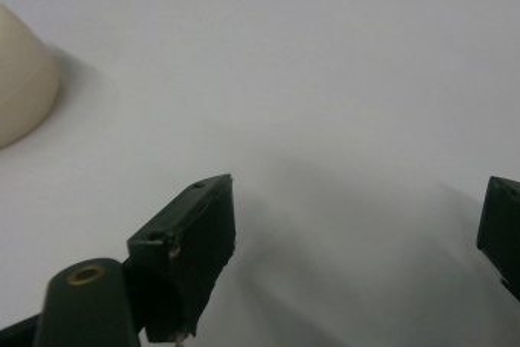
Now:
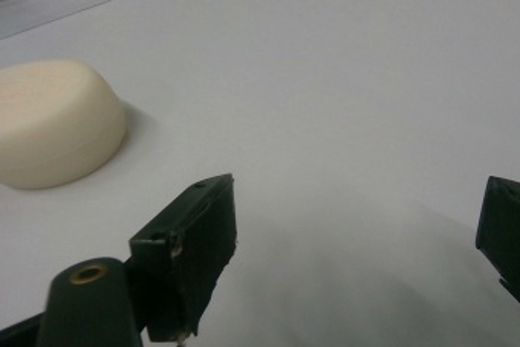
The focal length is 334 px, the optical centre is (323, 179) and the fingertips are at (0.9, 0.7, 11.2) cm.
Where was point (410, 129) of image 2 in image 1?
[404, 81]
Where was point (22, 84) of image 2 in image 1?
out of view
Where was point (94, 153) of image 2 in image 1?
[18, 113]
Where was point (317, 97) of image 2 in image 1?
[295, 42]
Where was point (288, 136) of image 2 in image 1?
[263, 92]
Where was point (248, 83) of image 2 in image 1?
[211, 24]
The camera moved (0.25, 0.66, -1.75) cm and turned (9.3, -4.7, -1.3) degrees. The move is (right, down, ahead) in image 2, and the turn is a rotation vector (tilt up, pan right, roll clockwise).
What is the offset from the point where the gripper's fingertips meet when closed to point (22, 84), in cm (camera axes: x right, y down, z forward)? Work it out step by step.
Match in image 1: out of view, so can't triangulate
Depth by eye ≈ 15.4 cm
Right of the camera = (x - centre x) × depth / focal length = (22 - 323) × 15.4 / 334 = -13.9 cm
Down from the camera = (y - centre y) × depth / focal length = (84 - 179) × 15.4 / 334 = -4.4 cm
From the fingertips = (right, down, depth) - fingertips = (-13.9, -4.4, 15.4) - (0.9, 0.7, 11.2) = (-14.8, -5.1, 4.2) cm
Would closing now pinch that exact spot? no
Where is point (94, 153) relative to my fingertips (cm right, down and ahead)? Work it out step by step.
Match in image 1: (18, 113)
Lens distortion: small
Corrected for the turn = (18, 113) rotated by (-9.3, 4.7, 1.3) degrees = (71, 165)
Disparity in x = 71 - 94 = -23 px
Pixels from centre = 71 - 323 = -252 px
Depth = (focal length × move right - pixels from centre × move ahead) / disparity = (334 × 0.25 - (-252) × (-1.75)) / (-23) = (83.5 - 441) / (-23) = -357.5 / (-23) = 15.5 cm
Right of the camera = (x - centre x) × depth / focal length = (94 - 323) × 15.5 / 334 = -10.6 cm
Down from the camera = (y - centre y) × depth / focal length = (153 - 179) × 15.5 / 334 = -1.2 cm
From the fingertips = (right, down, depth) - fingertips = (-10.6, -1.2, 15.5) - (0.9, 0.7, 11.2) = (-11.5, -1.9, 4.3) cm
Would closing now pinch that exact spot? no
